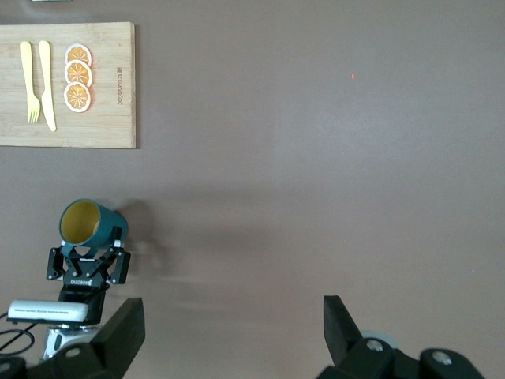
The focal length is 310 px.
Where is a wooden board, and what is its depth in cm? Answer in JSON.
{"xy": [106, 125], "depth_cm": 59.6}
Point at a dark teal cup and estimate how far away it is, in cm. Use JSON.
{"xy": [90, 225], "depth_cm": 56.0}
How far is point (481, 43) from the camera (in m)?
0.51
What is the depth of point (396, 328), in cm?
57.8
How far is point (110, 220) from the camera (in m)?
0.55
